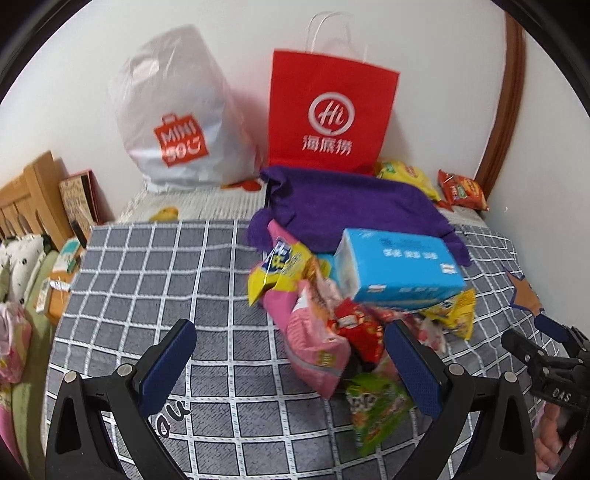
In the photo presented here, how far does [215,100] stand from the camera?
0.284 metres

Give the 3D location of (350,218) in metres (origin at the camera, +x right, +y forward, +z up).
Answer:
(0.101, 0.372, 0.064)

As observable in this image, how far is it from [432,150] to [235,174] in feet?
1.769

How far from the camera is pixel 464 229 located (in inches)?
15.41

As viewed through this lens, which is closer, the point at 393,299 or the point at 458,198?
the point at 393,299

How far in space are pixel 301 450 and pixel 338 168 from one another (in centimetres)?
45.8

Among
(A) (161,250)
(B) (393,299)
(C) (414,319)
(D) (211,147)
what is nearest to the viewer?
(C) (414,319)

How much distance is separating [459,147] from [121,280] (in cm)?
85.9

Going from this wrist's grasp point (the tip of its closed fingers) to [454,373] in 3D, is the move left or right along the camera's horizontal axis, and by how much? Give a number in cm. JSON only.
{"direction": "right", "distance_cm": 6.0}

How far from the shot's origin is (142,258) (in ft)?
0.882

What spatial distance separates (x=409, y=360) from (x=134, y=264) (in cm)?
32.4

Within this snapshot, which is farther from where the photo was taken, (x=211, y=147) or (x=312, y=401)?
(x=211, y=147)

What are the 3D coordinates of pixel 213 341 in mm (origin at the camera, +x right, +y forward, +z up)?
(-78, 208, -86)

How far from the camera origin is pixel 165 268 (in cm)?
26.6

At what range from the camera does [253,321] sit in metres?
0.231

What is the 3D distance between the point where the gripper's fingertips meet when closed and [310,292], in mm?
71

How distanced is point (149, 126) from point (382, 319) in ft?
1.484

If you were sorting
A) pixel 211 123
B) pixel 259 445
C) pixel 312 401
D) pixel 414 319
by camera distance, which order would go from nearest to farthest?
pixel 259 445
pixel 312 401
pixel 414 319
pixel 211 123

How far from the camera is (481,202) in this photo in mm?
491

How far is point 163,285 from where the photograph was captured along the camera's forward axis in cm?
24.7

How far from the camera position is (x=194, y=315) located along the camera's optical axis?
0.225 meters

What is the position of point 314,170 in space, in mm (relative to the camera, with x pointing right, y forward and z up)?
(48, 426, 169)

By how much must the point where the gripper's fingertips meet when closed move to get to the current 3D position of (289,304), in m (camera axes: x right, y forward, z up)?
(-0.001, 0.076, -0.010)

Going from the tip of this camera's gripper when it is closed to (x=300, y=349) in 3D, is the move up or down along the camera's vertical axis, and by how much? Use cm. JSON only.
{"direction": "down", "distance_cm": 3.4}

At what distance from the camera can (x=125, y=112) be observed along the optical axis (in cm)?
25.2

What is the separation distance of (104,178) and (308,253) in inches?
27.66
